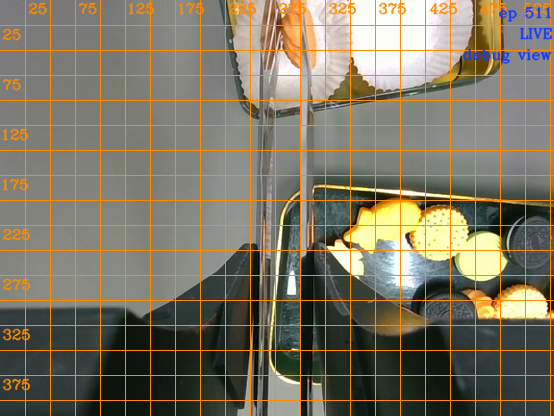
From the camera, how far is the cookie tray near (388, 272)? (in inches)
11.8
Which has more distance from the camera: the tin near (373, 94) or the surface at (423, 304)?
surface at (423, 304)
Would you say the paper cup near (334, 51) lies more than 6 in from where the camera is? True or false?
true
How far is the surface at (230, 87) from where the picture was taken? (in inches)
10.3
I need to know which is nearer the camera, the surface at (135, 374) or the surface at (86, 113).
surface at (135, 374)
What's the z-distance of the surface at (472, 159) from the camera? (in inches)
11.1
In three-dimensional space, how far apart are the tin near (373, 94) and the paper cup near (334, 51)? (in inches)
1.7
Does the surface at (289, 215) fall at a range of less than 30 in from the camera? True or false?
true
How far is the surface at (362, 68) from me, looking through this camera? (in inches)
9.4
